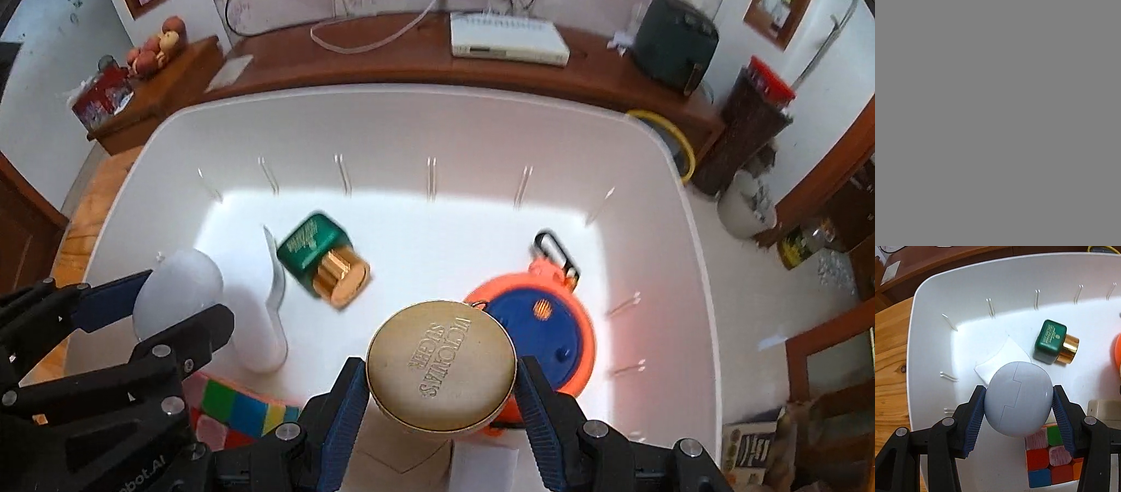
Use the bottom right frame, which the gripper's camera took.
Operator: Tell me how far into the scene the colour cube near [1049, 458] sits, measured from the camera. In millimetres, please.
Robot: 104 mm
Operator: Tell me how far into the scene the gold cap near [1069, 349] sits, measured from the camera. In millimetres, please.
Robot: 160 mm
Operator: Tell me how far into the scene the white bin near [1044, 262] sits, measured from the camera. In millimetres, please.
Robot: 148 mm
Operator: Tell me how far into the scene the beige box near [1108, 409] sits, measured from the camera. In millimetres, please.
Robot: 142 mm
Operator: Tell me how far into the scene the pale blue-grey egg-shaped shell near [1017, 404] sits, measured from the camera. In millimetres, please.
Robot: 98 mm
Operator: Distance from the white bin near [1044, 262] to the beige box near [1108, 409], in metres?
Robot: 0.163 m
